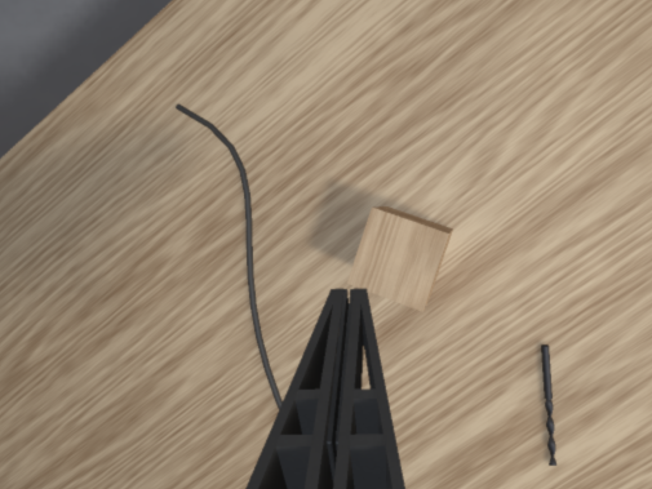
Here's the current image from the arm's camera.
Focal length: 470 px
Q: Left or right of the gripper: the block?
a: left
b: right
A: b
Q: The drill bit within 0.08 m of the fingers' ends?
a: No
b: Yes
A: a
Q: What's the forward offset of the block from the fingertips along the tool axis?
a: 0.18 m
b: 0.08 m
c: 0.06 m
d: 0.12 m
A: b
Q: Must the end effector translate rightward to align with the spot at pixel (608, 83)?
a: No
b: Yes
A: b
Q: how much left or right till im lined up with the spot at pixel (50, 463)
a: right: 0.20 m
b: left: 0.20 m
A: b
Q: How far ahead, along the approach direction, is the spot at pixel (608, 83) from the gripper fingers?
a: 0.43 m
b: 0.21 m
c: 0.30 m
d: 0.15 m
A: d
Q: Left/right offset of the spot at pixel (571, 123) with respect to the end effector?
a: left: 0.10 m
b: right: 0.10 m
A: b
